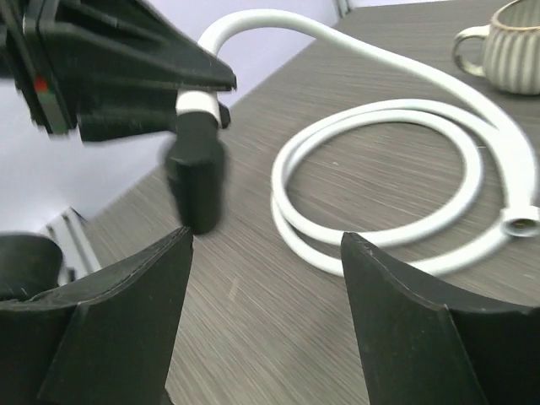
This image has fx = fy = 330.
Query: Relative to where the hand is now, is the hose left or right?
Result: right
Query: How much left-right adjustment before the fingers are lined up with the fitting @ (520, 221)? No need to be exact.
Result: 19 cm right
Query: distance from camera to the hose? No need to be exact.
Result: 30 cm
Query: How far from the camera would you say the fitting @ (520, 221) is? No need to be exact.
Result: 24 cm
